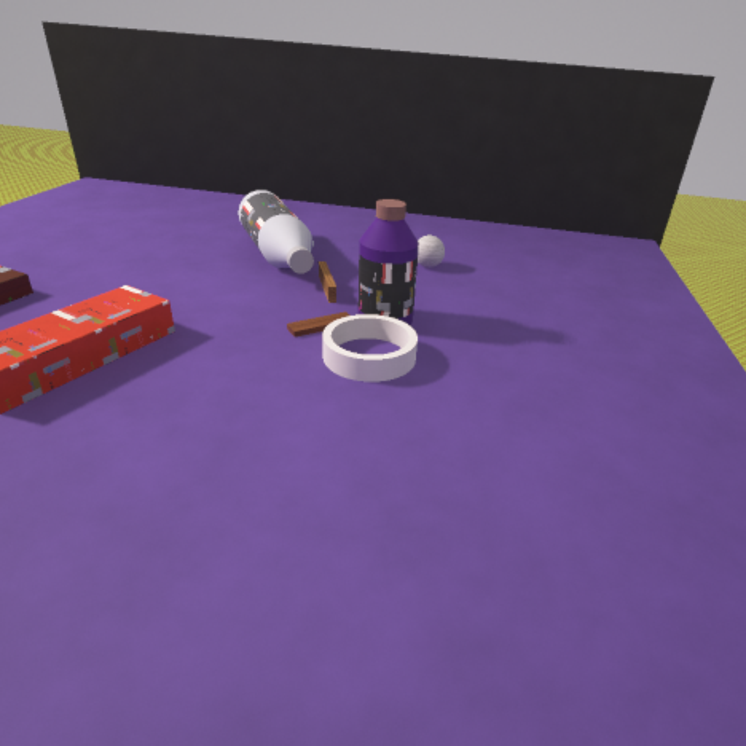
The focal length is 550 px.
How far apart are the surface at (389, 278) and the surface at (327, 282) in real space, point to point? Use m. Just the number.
0.113
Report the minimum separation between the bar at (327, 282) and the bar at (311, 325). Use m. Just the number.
0.039
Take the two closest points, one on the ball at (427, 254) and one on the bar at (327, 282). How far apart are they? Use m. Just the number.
0.125
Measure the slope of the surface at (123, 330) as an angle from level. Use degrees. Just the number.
89
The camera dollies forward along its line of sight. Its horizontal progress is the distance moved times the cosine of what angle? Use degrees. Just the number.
32
